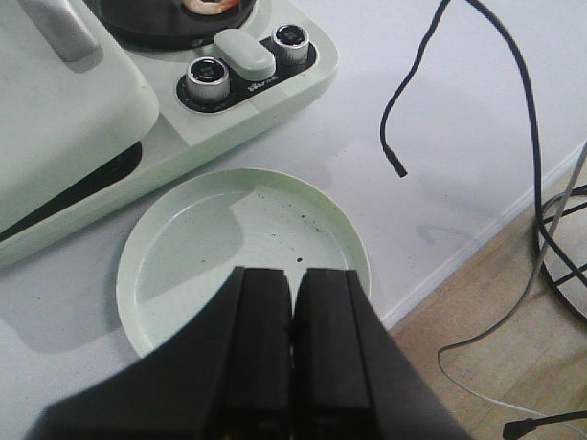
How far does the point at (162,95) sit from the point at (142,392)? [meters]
0.346m.
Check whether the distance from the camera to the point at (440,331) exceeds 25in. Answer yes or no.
Yes.
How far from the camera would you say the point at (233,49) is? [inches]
14.2in.
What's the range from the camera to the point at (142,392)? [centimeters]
6.9cm.
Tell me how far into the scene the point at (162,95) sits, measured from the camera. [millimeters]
380mm.
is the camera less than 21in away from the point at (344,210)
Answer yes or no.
Yes.
